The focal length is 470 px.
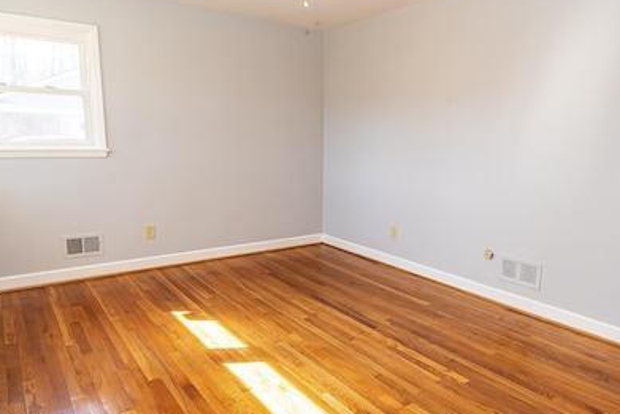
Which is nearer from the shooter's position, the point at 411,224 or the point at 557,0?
the point at 557,0

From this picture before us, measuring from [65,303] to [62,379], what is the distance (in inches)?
49.3

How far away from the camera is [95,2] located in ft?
13.4

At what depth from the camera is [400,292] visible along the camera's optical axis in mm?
3852

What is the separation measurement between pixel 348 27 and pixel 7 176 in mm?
3367

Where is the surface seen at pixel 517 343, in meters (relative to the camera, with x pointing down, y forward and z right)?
(0.87, 2.86, 1.34)

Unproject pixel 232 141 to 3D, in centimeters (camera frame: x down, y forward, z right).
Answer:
(-66, 488, -76)

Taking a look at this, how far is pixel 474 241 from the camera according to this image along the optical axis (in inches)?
146

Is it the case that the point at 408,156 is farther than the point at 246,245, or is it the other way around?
the point at 246,245

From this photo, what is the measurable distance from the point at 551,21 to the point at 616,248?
1.57 meters

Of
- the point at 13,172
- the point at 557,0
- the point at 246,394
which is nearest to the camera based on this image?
the point at 246,394

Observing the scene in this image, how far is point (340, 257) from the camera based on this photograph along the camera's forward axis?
197 inches

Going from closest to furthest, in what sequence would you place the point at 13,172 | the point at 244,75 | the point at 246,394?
the point at 246,394
the point at 13,172
the point at 244,75

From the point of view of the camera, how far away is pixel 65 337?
3.11 meters

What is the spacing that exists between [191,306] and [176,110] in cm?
193

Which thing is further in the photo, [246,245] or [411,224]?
[246,245]

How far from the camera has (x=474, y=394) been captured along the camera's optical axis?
2304 mm

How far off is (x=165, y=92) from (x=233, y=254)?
67.8 inches

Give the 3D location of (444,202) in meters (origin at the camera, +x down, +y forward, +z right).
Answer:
(-0.04, 3.97, 1.18)

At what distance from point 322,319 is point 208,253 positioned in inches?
76.9

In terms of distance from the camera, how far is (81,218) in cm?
423

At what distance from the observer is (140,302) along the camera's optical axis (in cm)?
373

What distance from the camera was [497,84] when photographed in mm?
3441
